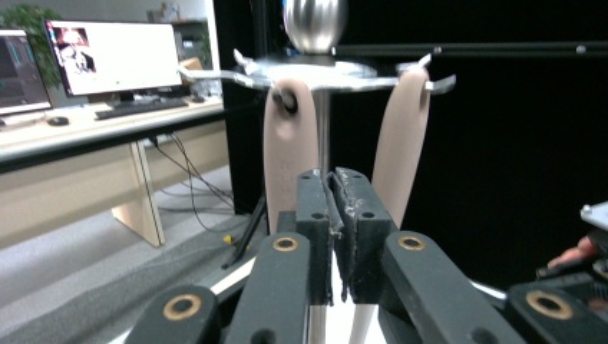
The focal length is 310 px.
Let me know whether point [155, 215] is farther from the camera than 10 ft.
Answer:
nope
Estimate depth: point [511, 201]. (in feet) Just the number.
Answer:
3.5
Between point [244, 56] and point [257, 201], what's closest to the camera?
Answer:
point [244, 56]
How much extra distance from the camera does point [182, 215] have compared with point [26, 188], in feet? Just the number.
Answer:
2.7
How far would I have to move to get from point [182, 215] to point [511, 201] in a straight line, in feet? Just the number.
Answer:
5.9
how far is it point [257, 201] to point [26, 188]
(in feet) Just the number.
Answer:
3.3
